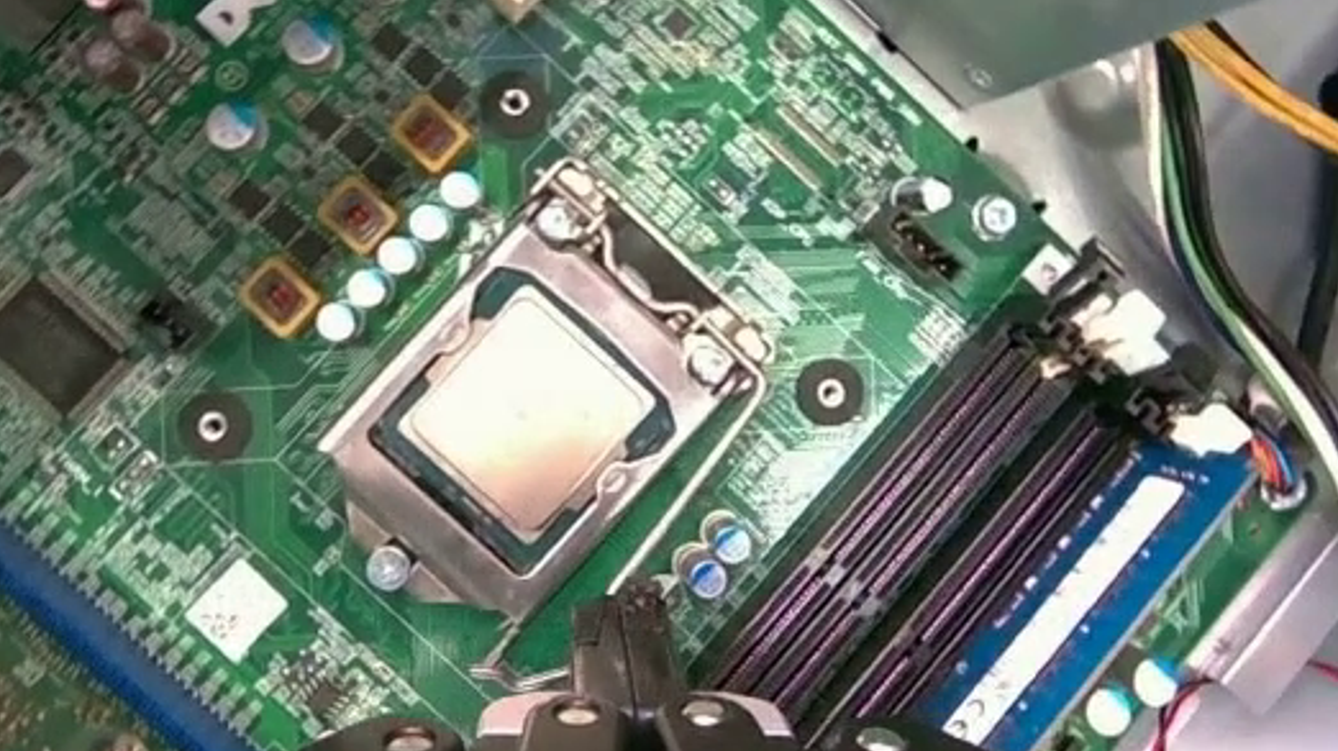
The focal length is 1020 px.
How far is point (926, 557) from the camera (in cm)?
17.6
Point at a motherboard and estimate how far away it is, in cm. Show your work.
Pixel: (378, 244)
Edges: (165, 742), (842, 31)
Span in pixels = √((842 − 165)² + (742 − 31)²) = 982 px
Actual span ≈ 16.6 cm
Depth = focal length × actual span ÷ span in pixels = 1020 × 16.6 ÷ 982 = 17.2 cm
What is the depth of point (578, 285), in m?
0.17
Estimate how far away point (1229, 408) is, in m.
0.16
